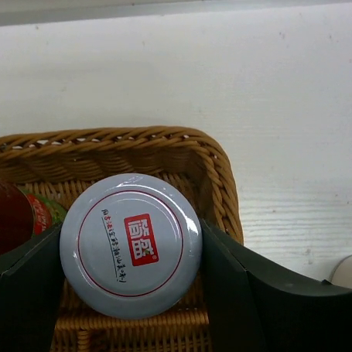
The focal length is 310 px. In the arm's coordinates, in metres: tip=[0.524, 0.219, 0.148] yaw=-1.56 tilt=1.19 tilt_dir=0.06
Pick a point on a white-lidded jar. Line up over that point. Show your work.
White-lidded jar: pixel (131, 233)
Spot straight below the gripper: (132, 227)
Offset right in the picture ≈ 0.003 m
Offset up in the picture ≈ -0.006 m
Picture right, in the arm's axes = (cos(yaw), sin(yaw)) = (cos(-1.56), sin(-1.56)) = (0.011, -1.000)
Picture up, in the arm's axes = (-sin(yaw), cos(yaw)) = (1.000, 0.011)
Move = offset right × picture right + offset up × picture up = 0.003 × (0.011, -1.000) + (-0.006) × (1.000, 0.011) = (-0.006, -0.003) m
Goal = tip + move = (0.524, 0.219) + (-0.006, -0.003) = (0.518, 0.216) m
Length of the move = √((-0.006)² + (-0.003)²) = 0.007 m
Lined up to begin with (within 0.02 m)? 0.007 < 0.02, so yes
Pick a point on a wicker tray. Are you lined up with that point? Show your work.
Wicker tray: pixel (127, 141)
Spot straight below the gripper: (132, 227)
Offset right in the picture ≈ -0.010 m
Offset up in the picture ≈ 0.070 m
Picture right, in the arm's axes = (cos(yaw), sin(yaw)) = (cos(-1.56), sin(-1.56)) = (0.011, -1.000)
Picture up, in the arm's axes = (-sin(yaw), cos(yaw)) = (1.000, 0.011)
Move = offset right × picture right + offset up × picture up = -0.010 × (0.011, -1.000) + 0.070 × (1.000, 0.011) = (0.070, 0.011) m
Goal = tip + move = (0.524, 0.219) + (0.070, 0.011) = (0.594, 0.230) m
Length of the move = √(0.070² + 0.011²) = 0.071 m
Lined up (within 0.02 m)? 0.071 ≥ 0.02, so no
